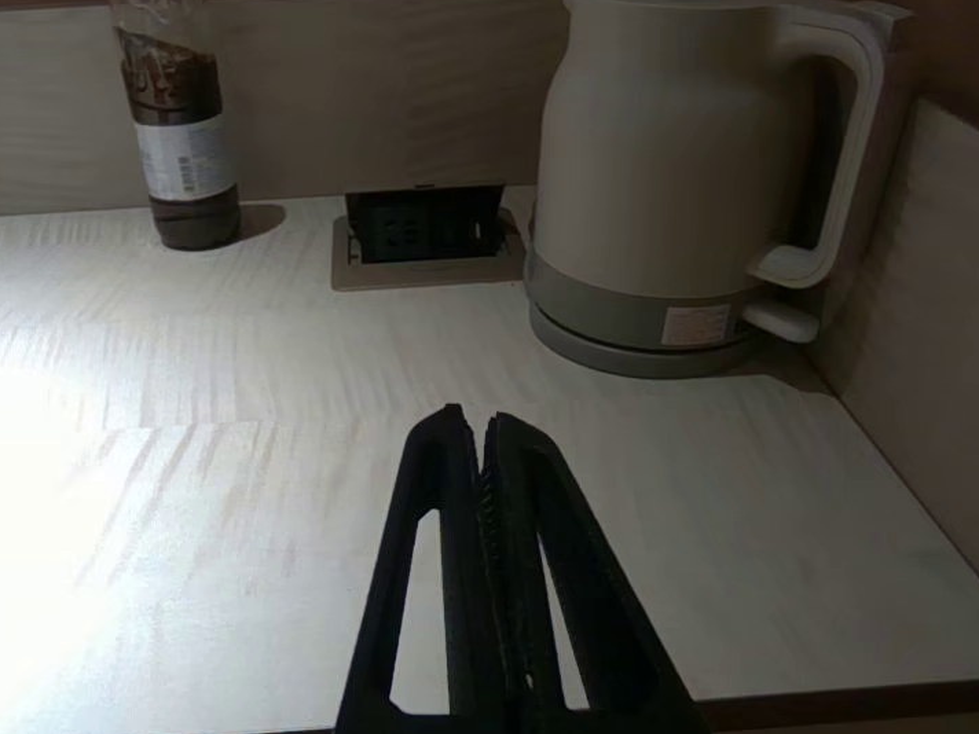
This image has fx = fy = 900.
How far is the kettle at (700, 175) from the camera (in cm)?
45.8
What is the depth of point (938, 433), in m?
0.393
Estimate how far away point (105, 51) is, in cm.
65.2
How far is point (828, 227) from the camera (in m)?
0.418
